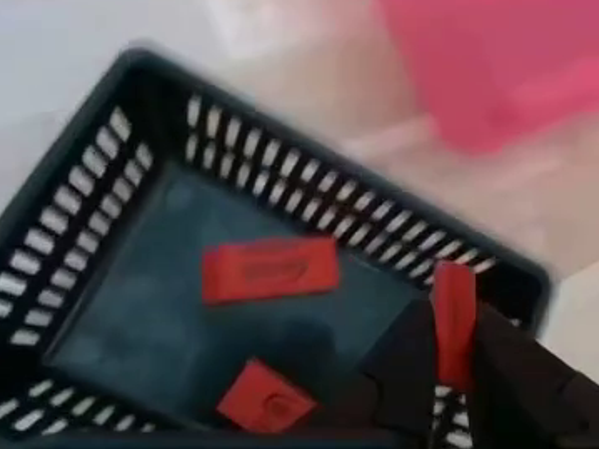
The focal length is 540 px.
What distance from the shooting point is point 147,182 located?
21.5 cm

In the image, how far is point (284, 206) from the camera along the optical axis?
0.21 metres

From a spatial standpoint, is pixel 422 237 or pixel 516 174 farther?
pixel 516 174

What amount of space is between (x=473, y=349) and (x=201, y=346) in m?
0.14

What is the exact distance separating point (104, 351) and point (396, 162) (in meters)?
0.14

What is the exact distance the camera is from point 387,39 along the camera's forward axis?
24.7cm

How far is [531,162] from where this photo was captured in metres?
0.24

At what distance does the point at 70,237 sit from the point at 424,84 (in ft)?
0.52

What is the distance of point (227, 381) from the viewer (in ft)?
0.68

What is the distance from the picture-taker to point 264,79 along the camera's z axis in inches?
9.26

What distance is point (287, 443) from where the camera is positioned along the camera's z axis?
0.116 feet

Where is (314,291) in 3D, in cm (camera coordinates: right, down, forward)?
(0.7, 2.6, 21.4)

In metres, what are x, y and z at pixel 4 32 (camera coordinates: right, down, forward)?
(-0.109, -0.072, 0.224)

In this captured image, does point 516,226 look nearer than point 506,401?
No

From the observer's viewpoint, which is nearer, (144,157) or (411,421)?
(411,421)

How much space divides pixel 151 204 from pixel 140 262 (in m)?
0.02

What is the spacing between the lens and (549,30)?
0.26 meters
